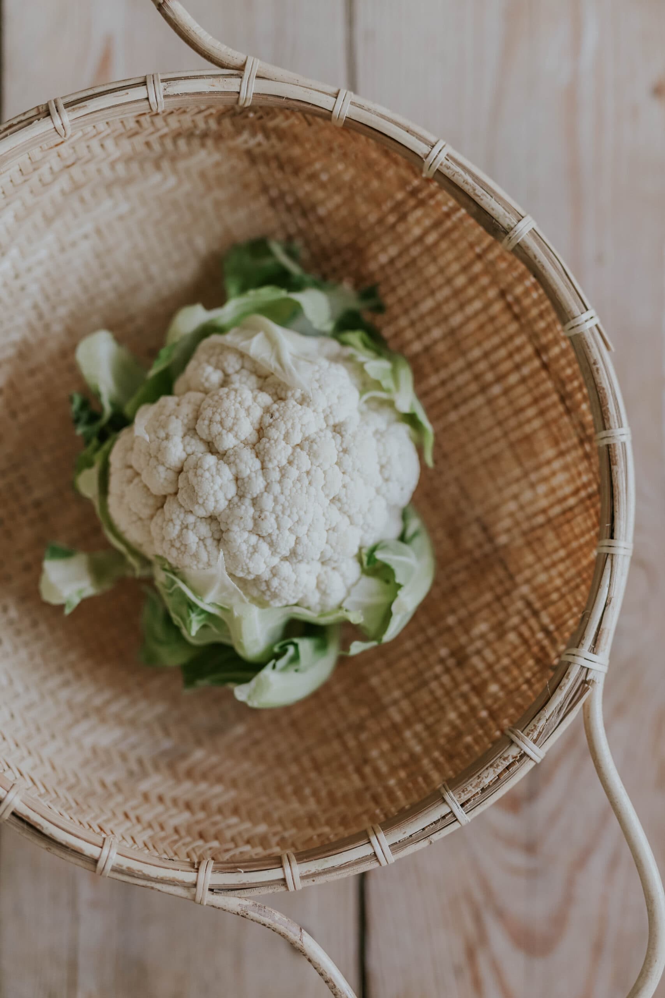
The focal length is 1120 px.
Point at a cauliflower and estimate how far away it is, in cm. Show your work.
Position in the image: (255, 483)
Opposite edges: (247, 703), (267, 239)
Span in pixels = √((267 - 247)² + (703 - 239)²) = 464 px
Real span ≈ 21.9 cm
Distance from the camera = focal length × real span / span in pixels = 1120 × 21.9 / 464 = 52.9 cm
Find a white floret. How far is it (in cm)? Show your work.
Position in the image: (264, 474)
Opposite edges: (112, 468), (417, 480)
Span in pixels = √((417 - 112)² + (480 - 468)²) = 305 px
Real span ≈ 14.0 cm
Distance from the camera = focal length × real span / span in pixels = 1120 × 14.0 / 305 = 51.4 cm
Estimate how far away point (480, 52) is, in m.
0.59
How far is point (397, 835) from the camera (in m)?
0.48
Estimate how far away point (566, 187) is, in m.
0.59
